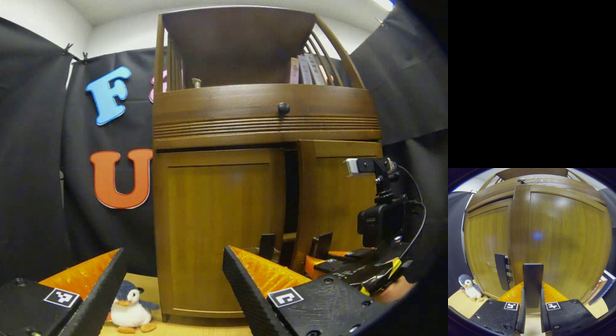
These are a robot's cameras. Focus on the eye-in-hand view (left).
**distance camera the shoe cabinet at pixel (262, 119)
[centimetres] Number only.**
37.6

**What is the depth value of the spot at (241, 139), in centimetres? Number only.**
37.1

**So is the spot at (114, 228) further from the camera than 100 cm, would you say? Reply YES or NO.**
NO

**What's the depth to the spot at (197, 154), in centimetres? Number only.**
37.5

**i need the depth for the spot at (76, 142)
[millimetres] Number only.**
697

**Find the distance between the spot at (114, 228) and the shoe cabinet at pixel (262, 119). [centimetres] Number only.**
79.1

